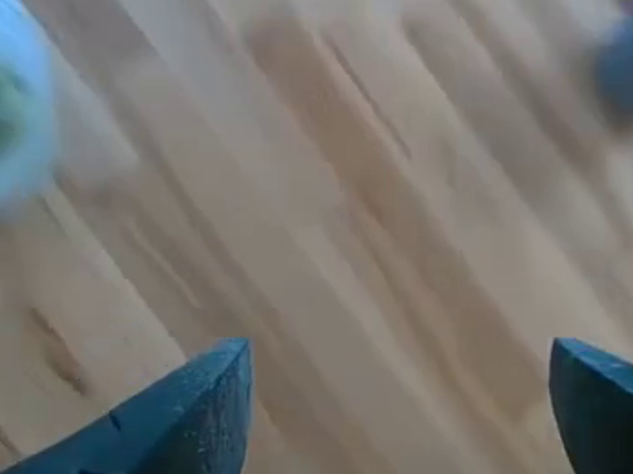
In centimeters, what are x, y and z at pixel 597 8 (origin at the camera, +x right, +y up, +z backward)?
(20.3, 16.5, -42.0)

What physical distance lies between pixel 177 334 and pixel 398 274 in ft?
0.43

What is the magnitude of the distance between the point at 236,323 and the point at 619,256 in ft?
0.85

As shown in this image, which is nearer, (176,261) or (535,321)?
(176,261)

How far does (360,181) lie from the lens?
36.1 centimetres

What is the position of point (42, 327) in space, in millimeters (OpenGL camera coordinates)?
(-140, -47, -311)

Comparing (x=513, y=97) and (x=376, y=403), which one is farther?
(x=513, y=97)

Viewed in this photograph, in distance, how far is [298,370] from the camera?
334 millimetres

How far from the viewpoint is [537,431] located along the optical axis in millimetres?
359

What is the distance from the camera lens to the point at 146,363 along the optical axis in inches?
12.54

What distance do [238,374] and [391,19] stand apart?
13.25 inches

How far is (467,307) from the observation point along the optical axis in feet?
1.19

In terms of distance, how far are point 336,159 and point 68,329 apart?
0.577ft

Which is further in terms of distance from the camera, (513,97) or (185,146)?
(513,97)

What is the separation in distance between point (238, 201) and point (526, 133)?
19.7 cm

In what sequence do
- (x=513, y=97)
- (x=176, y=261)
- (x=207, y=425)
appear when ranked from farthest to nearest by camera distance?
(x=513, y=97)
(x=176, y=261)
(x=207, y=425)

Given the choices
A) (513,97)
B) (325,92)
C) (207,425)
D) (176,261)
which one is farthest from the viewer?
(513,97)

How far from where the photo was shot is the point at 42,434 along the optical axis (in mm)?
303

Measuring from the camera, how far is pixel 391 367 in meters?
0.35

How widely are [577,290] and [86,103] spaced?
1.051 ft

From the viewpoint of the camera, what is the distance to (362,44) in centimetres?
37.6

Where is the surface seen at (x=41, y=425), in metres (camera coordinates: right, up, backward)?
(-0.138, -0.095, -0.303)

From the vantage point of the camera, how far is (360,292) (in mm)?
349
